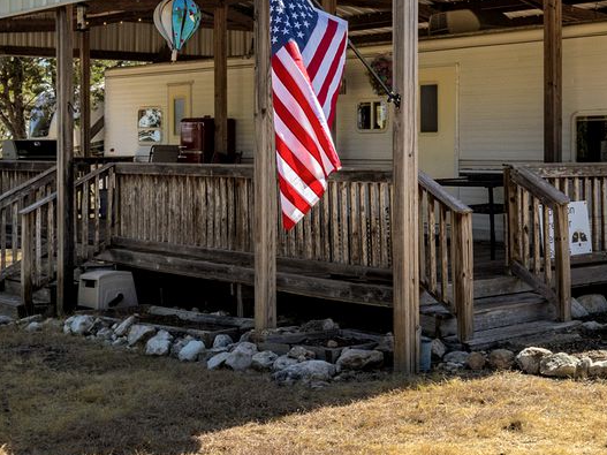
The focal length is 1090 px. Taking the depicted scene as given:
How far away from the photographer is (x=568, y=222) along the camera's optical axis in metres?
9.00

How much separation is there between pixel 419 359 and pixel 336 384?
70cm

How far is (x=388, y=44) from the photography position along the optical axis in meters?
14.9

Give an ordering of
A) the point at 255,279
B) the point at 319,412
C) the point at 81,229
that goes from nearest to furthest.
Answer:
1. the point at 319,412
2. the point at 255,279
3. the point at 81,229

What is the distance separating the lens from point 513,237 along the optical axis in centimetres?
959

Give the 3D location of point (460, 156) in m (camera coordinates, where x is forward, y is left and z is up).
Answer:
(13.19, -1.93, 0.88)

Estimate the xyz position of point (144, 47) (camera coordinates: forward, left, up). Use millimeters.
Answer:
(17348, 2490, 2847)

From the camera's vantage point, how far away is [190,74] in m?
16.9

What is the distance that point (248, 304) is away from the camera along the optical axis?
11508mm

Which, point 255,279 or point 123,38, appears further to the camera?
point 123,38

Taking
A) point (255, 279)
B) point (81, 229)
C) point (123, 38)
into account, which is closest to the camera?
point (255, 279)

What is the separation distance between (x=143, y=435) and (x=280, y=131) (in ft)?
7.29

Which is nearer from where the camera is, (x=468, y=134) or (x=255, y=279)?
(x=255, y=279)

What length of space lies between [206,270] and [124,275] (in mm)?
1497

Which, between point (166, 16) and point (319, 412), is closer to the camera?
point (319, 412)

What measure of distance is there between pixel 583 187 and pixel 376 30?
545 cm

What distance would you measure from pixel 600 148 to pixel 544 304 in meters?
3.16

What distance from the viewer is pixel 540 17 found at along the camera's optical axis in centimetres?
1293

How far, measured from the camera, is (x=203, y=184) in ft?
36.5

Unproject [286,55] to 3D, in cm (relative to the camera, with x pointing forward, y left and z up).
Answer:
(746, 11, 118)

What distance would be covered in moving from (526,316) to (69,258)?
5464mm

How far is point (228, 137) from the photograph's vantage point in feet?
50.4

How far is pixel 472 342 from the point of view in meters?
8.60
